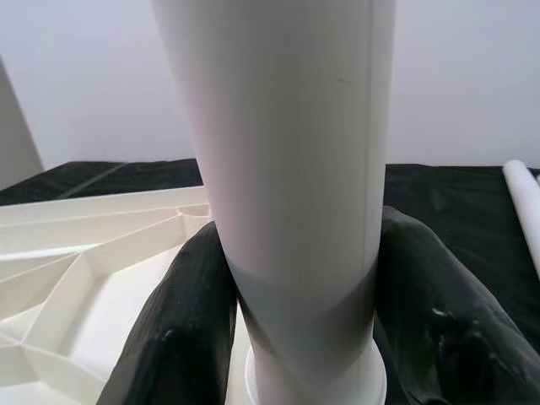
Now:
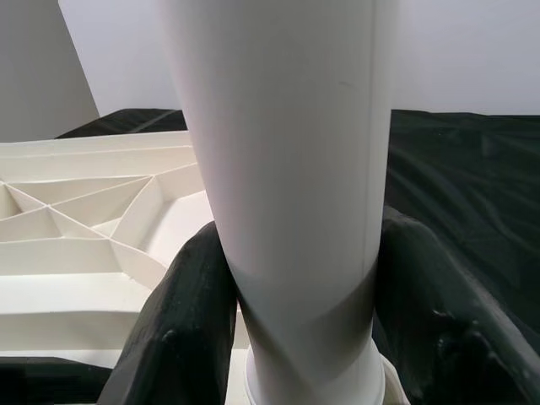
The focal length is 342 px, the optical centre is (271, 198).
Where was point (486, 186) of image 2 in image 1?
hidden
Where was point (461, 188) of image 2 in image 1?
hidden
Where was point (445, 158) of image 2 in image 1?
hidden
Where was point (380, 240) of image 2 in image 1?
on the gripper
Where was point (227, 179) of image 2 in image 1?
moved
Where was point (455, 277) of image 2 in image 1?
on the gripper
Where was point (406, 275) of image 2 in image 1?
on the gripper
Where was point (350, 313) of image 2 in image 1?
on the gripper
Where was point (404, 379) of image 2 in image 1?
on the gripper
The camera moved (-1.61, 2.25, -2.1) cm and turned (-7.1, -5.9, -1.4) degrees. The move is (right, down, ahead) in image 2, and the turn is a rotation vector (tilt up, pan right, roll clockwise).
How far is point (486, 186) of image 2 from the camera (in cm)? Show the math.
Match in image 1: hidden, so can't triangulate
Estimated depth ≈ 41.7 cm
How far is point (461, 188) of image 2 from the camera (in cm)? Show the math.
Match in image 1: hidden, so can't triangulate
Estimated depth ≈ 41.7 cm
